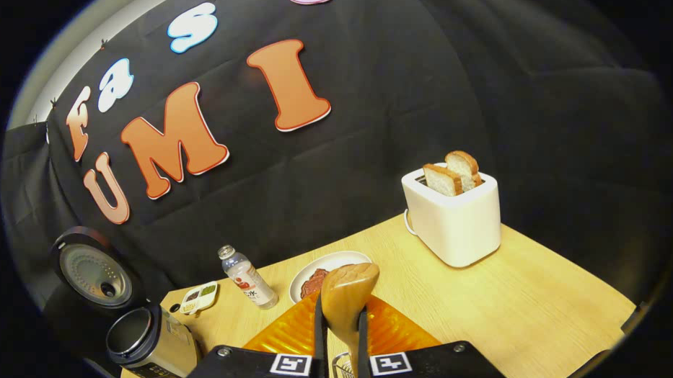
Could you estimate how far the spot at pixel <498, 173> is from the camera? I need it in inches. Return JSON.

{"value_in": 25.5}

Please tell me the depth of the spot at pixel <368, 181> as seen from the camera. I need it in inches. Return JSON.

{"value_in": 27.0}

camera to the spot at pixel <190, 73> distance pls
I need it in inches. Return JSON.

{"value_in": 20.4}

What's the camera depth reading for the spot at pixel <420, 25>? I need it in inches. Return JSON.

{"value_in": 21.0}

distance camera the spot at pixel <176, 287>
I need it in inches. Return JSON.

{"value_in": 29.6}

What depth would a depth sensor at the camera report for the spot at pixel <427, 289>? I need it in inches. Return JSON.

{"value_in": 13.8}

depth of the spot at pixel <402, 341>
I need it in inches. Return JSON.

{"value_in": 3.2}

